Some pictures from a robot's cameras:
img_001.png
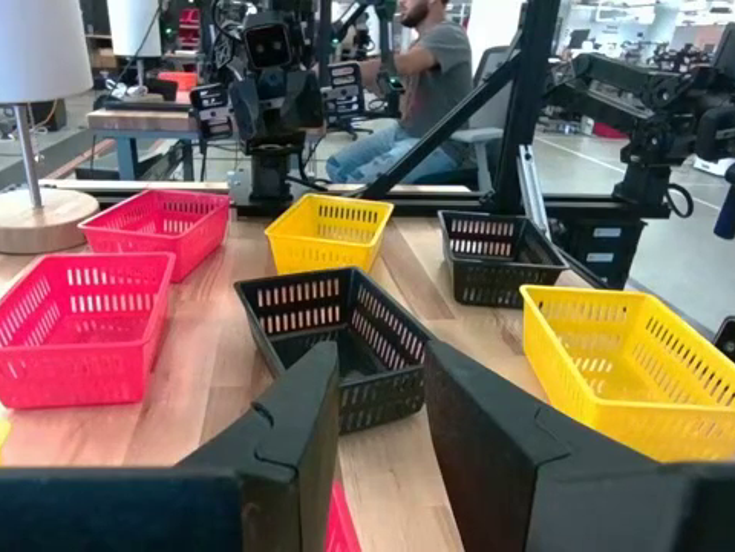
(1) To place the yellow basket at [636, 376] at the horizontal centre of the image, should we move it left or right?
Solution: left
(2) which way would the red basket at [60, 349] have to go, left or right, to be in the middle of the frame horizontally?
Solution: right
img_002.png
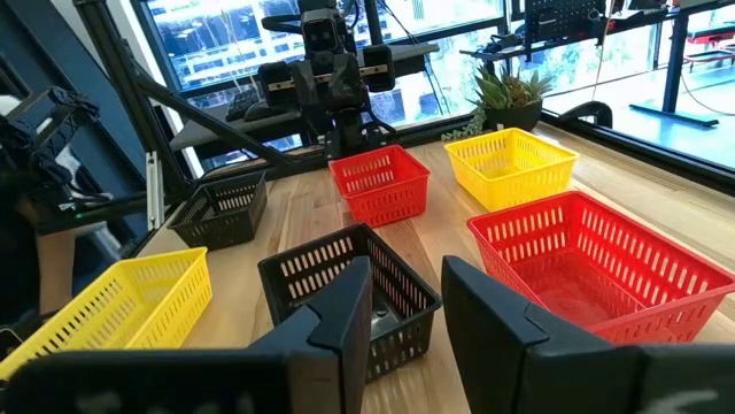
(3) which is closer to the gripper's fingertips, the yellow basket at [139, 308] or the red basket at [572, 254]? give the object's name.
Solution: red basket
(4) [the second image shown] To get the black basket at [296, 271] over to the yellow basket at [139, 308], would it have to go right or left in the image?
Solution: left
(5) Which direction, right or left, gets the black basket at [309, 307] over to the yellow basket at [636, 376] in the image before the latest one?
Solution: right
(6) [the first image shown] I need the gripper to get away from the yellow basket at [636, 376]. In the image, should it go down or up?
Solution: up
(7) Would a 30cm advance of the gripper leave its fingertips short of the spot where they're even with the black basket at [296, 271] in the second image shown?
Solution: nope
